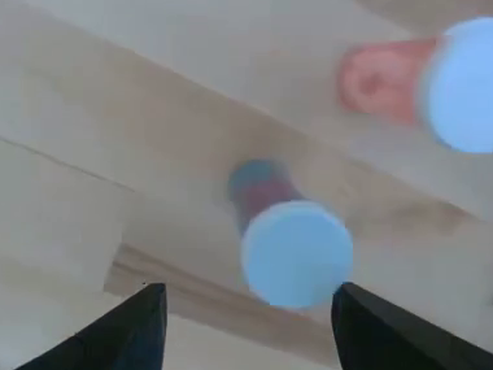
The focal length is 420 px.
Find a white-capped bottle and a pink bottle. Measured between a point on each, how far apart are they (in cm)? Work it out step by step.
White-capped bottle: pixel (292, 247), depth ≈ 9.9 cm
Pink bottle: pixel (454, 78), depth ≈ 8.8 cm
Offset across the image ≈ 4.9 cm
Depth offset = 9.9 - 8.8 = 1.1 cm
Total distance = √(offset across the image² + depth offset²) = √(4.9² + 1.1²) = 5.0 cm
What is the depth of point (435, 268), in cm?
17.6
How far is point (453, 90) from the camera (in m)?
0.089
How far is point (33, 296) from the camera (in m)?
0.170
